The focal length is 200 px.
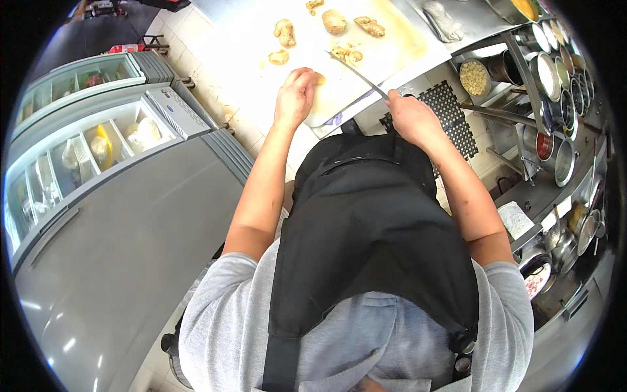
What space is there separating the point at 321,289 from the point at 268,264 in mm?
76

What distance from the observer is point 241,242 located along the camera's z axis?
348mm

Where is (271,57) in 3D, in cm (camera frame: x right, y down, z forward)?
(-9.9, -33.9, 36.6)

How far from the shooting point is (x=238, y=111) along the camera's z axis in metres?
1.347

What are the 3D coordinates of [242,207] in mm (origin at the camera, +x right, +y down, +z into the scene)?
(-144, 8, 392)

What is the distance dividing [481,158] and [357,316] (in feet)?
5.233

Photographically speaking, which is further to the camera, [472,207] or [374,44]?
[374,44]

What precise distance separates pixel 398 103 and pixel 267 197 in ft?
1.023

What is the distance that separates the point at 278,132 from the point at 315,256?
0.916ft

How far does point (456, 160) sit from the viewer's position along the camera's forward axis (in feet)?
0.894

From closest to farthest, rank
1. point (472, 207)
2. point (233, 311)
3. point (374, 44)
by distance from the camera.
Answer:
point (233, 311)
point (472, 207)
point (374, 44)

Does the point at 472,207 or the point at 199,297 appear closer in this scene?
the point at 199,297

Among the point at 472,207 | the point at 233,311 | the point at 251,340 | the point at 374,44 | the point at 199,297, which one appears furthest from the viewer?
the point at 374,44

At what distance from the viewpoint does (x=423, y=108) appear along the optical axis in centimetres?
29.1

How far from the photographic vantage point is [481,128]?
1.005 meters

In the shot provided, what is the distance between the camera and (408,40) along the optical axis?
31.1cm

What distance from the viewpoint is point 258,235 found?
37.1 centimetres

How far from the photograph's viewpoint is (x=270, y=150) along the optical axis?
0.399 metres

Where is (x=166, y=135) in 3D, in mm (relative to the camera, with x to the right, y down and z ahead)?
(-872, -404, 902)

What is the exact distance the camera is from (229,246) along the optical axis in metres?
0.345

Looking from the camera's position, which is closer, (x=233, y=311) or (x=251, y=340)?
(x=251, y=340)

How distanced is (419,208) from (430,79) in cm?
123.2

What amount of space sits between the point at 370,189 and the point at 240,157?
1031 millimetres
